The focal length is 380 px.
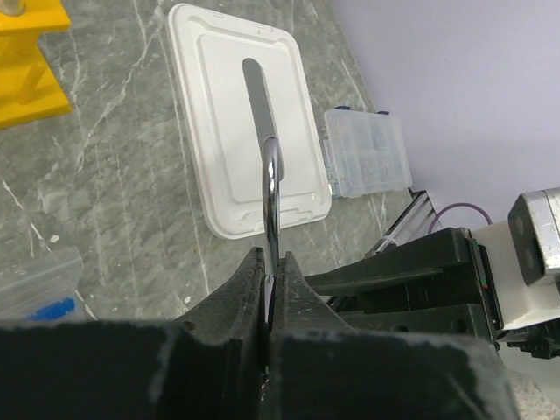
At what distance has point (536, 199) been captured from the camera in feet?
0.591

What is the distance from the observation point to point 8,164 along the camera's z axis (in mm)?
323

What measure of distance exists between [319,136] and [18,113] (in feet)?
1.285

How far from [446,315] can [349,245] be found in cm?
40.8

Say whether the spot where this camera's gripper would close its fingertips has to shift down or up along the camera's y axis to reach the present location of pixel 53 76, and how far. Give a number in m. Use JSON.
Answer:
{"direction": "up", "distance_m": 0.139}

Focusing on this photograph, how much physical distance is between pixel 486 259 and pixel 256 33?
443 millimetres

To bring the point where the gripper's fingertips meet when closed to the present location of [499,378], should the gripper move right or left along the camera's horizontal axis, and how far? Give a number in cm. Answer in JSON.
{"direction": "right", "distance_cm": 2.1}

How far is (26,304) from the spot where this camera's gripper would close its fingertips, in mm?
243

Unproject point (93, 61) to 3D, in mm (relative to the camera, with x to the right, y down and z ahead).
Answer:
(-189, -150, 385)

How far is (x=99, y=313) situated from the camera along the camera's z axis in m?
0.350

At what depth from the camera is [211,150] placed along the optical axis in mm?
446

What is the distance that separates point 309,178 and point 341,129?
9.9cm

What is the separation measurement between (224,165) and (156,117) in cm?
9.3

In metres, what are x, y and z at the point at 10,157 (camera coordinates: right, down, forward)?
(-0.229, -0.044, 0.325)

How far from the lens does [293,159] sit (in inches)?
21.02

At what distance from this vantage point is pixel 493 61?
0.620m

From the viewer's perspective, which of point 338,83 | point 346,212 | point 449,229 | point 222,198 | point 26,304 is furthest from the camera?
point 338,83

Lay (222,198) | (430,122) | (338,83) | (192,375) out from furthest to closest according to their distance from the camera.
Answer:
(430,122)
(338,83)
(222,198)
(192,375)

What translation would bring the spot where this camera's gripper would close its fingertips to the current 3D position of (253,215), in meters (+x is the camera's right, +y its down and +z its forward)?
(-0.030, -0.011, 0.322)

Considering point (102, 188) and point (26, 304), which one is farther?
point (102, 188)

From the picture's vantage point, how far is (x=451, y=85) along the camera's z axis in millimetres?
677

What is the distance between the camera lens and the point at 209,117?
0.457m

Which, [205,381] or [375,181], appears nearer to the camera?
[205,381]

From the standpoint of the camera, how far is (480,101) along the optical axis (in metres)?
0.661

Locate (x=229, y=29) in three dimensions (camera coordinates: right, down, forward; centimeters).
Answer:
(-6.5, -23.7, 49.6)

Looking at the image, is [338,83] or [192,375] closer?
[192,375]

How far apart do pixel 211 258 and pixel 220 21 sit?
0.303m
